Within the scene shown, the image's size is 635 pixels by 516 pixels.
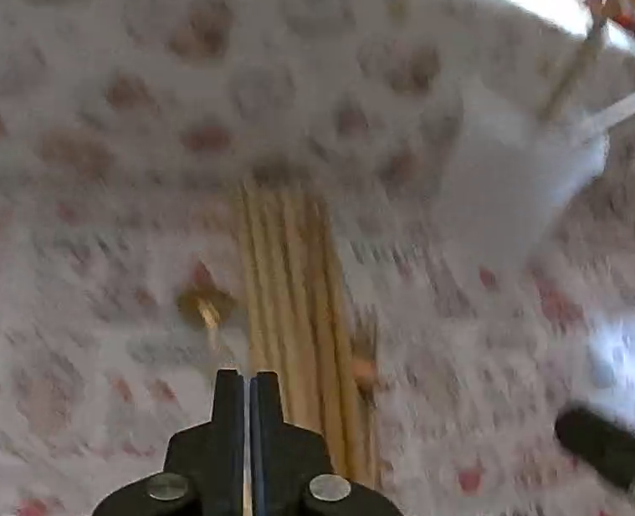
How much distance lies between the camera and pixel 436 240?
329mm

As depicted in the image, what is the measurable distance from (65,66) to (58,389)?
6.16 inches

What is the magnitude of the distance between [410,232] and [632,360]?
0.582 feet

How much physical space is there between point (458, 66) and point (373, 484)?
0.246 meters

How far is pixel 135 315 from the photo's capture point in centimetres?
22.5

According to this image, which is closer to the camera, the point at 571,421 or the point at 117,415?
the point at 571,421

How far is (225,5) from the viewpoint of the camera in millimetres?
231

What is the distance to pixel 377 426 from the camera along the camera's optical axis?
21.6 cm

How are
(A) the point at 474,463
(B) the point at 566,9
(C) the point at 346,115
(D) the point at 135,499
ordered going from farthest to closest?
(B) the point at 566,9 > (C) the point at 346,115 > (A) the point at 474,463 > (D) the point at 135,499

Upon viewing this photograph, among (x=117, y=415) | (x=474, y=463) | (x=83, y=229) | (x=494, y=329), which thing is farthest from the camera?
(x=494, y=329)

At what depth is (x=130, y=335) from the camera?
0.216 m

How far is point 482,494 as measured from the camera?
20.1cm

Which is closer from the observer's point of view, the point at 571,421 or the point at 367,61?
the point at 571,421

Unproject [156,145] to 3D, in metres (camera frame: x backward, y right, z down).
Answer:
(-0.278, -0.090, -0.064)

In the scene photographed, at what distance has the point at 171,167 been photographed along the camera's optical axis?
0.967ft

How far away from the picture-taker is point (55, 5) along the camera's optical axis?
0.199 meters

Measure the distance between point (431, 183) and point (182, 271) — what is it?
201 millimetres

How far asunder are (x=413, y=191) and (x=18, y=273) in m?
0.263

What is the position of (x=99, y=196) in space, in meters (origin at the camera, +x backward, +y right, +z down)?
(-0.277, -0.125, -0.036)

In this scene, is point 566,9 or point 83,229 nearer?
point 83,229

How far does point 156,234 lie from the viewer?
267mm

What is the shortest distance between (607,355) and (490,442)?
0.417 feet

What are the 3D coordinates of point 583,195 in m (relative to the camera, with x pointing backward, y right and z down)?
(-0.438, 0.254, -0.057)
